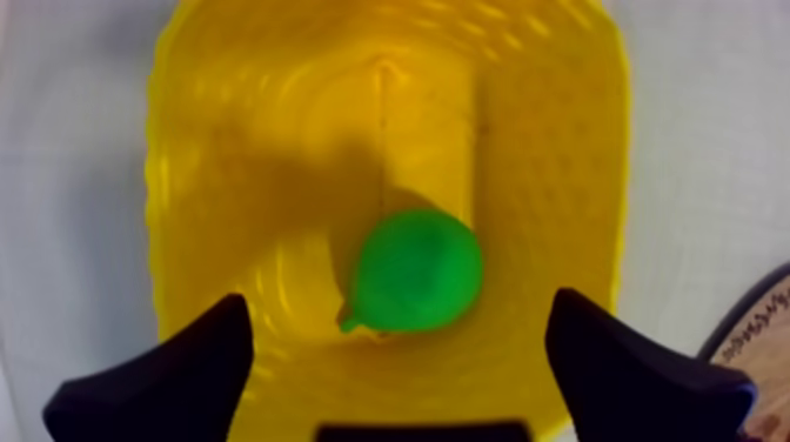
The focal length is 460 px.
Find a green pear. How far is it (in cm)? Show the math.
Position in the image: (413, 270)
Opposite edges: (354, 268), (481, 272)
Span in pixels = sqrt((481 - 354)**2 + (272 - 268)**2) = 127 px
True span ~ 7.8 cm
Distance = focal length * true span / span in pixels = 460 * 7.8 / 127 = 28.3 cm
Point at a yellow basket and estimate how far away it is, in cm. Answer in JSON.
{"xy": [212, 141], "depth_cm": 20.0}
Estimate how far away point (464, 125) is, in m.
0.269
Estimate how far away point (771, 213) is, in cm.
28.9
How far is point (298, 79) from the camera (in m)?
0.247
